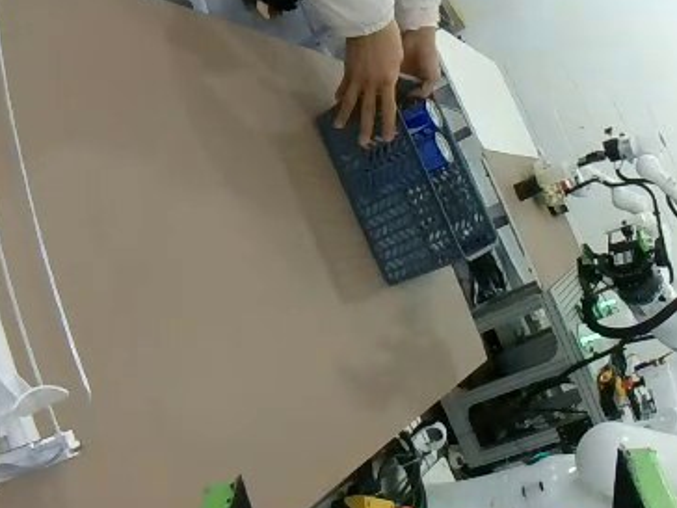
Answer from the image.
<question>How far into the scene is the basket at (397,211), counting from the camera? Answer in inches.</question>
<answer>37.2 inches.</answer>
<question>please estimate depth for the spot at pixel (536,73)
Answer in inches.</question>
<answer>163.6 inches.</answer>
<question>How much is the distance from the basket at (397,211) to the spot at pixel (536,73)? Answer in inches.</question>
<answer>142.0 inches.</answer>
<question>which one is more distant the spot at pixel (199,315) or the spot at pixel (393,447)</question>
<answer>The spot at pixel (393,447).</answer>
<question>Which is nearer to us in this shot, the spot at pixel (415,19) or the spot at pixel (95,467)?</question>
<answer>The spot at pixel (95,467).</answer>
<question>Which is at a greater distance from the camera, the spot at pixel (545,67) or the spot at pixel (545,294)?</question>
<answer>The spot at pixel (545,67).</answer>
